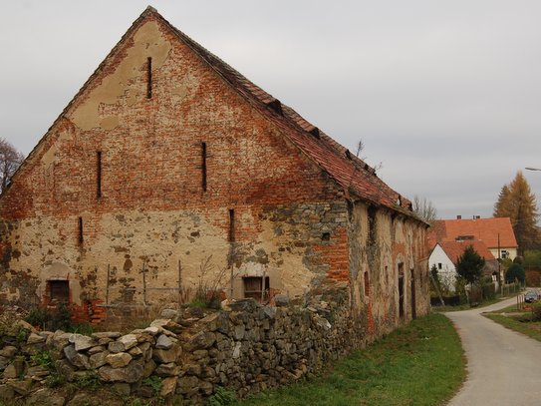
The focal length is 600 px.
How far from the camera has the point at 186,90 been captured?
1599 centimetres

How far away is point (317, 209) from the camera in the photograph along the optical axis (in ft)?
47.8

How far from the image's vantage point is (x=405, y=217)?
23.4 m

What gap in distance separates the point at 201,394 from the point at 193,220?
738 centimetres

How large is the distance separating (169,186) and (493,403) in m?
9.49

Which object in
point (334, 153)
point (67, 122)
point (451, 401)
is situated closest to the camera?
point (451, 401)

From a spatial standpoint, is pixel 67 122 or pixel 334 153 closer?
pixel 67 122

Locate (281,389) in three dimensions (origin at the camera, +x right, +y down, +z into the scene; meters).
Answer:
(0.19, 3.22, 10.38)

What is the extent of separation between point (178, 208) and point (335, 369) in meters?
6.07

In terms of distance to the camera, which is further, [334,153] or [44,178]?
[334,153]

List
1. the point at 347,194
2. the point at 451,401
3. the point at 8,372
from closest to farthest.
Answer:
the point at 8,372
the point at 451,401
the point at 347,194

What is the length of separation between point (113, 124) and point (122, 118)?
321 mm

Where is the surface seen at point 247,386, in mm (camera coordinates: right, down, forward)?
(-374, 2995, 9808)

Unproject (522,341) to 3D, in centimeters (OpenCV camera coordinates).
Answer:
(837, 460, 1988)

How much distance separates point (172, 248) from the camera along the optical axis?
15840 millimetres

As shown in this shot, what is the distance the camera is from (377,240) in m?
18.3

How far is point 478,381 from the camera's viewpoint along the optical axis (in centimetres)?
1254

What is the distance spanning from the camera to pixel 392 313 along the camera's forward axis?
66.9ft

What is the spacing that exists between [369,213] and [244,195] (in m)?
4.01

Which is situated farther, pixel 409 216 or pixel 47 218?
pixel 409 216

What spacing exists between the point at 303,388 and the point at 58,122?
11.0 metres

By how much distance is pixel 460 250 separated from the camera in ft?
213

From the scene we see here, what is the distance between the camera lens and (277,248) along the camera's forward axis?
586 inches
